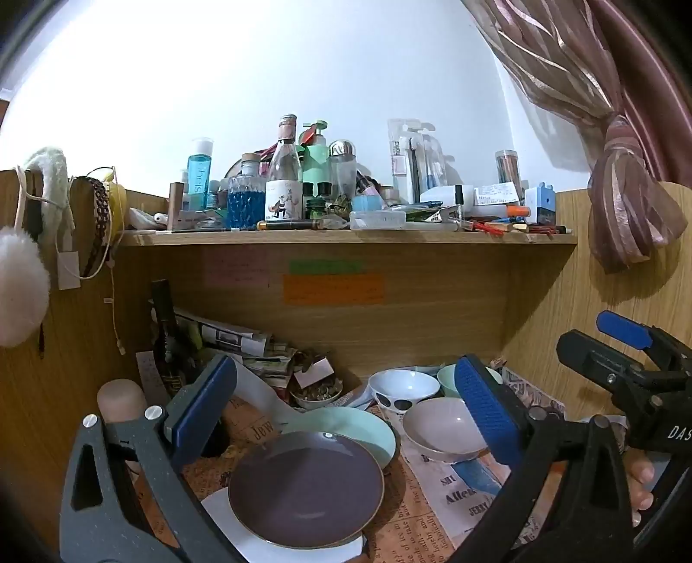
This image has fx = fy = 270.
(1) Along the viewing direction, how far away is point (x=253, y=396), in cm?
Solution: It's 39.5 cm away.
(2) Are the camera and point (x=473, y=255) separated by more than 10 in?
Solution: Yes
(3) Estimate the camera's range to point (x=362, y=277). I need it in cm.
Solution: It's roughly 53.9 cm from the lens.
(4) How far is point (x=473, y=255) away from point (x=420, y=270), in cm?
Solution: My estimate is 13.6 cm.
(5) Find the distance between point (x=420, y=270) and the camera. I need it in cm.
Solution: Roughly 54.6 cm from the viewpoint.
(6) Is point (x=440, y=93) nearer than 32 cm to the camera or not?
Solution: No
